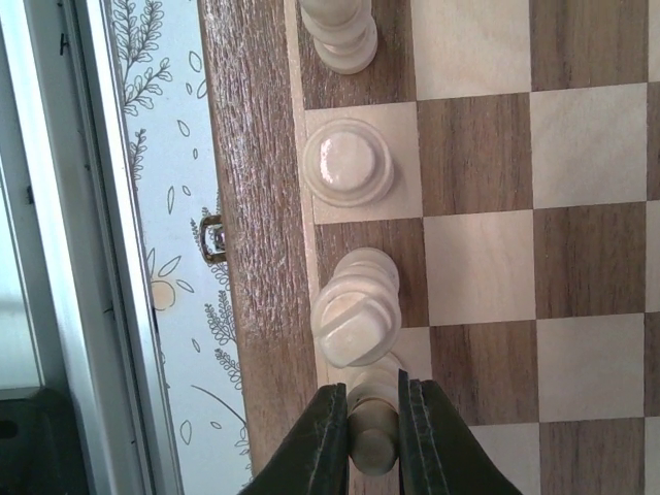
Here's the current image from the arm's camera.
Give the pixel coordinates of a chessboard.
(592, 259)
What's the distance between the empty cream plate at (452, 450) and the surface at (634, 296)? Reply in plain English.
I don't see an empty cream plate.
